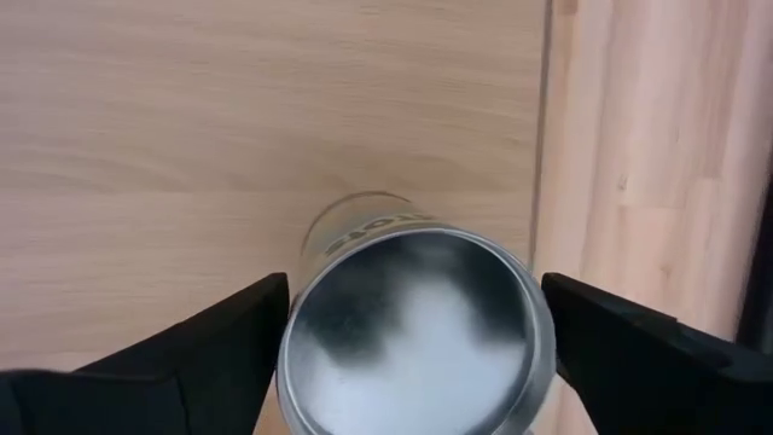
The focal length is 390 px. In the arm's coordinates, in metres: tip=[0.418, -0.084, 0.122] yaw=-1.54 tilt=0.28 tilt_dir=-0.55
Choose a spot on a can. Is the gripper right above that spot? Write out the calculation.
Can: pixel (417, 332)
Going straight down, the gripper lands at: (421, 286)
Offset right in the picture ≈ -0.004 m
Offset up in the picture ≈ -0.008 m
Picture right, in the arm's axes = (cos(yaw), sin(yaw)) = (cos(-1.54), sin(-1.54)) = (0.031, -1.000)
Picture up, in the arm's axes = (-sin(yaw), cos(yaw)) = (1.000, 0.031)
Move = offset right * picture right + offset up * picture up = -0.004 * (0.031, -1.000) + (-0.008) * (1.000, 0.031) = (-0.008, 0.004) m
Target = tip + move = (0.418, -0.084) + (-0.008, 0.004) = (0.410, -0.080) m
Length of the move = sqrt((-0.008)^2 + 0.004^2) = 0.009 m
Lined up (within 0.02 m)? 0.009 < 0.02, so yes
